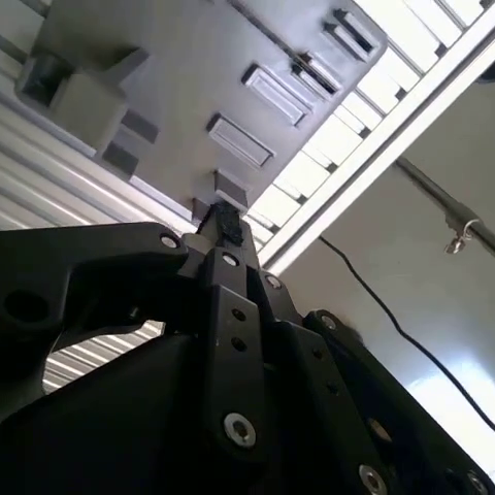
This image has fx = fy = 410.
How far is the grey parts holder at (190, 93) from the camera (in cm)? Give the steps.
Actual size ≈ 23.6 cm
Edge pixels: (29, 104), (338, 104)
Size in the image = 338 − 29 = 309 px
Distance from the camera = focal length × actual size ÷ size in the image = 410 × 23.6 ÷ 309 = 31.3 cm
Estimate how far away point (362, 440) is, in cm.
7.1
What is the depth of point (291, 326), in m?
0.098
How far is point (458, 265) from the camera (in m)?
1.407
